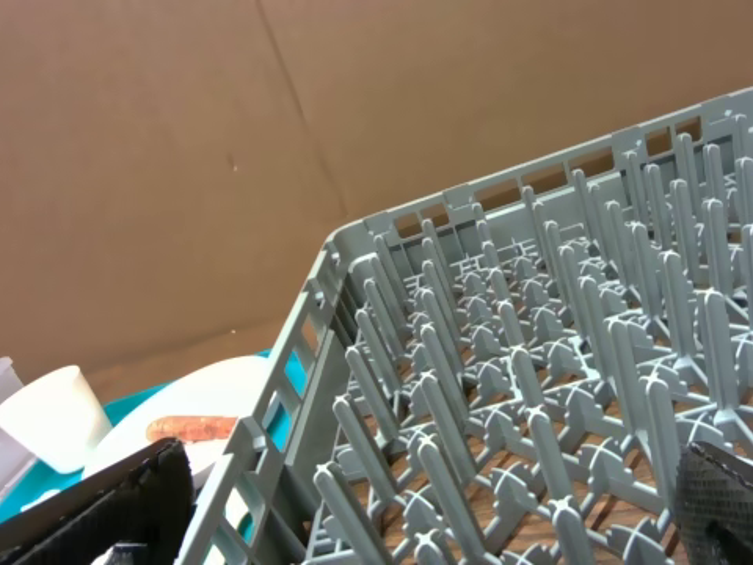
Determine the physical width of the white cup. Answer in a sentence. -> The real-world width of the white cup is close to 8.9 cm.
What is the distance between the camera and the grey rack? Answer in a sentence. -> Along the camera's viewing axis, the grey rack is 43.1 cm out.
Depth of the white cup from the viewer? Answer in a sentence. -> From the viewpoint of this photo, the white cup is 47.0 cm away.
